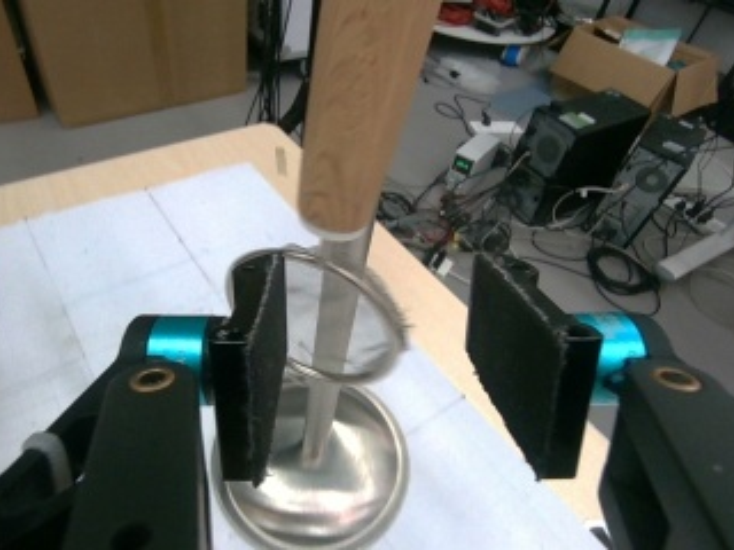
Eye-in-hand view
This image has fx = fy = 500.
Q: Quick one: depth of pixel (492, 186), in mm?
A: Approx. 1765 mm
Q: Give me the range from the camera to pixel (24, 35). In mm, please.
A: Approx. 1619 mm
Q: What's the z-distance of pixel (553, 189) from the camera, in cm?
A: Approx. 160.0 cm
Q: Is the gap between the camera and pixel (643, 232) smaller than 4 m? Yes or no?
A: Yes
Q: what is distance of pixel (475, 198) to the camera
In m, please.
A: Approx. 1.719 m
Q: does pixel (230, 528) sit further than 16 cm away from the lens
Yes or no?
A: Yes
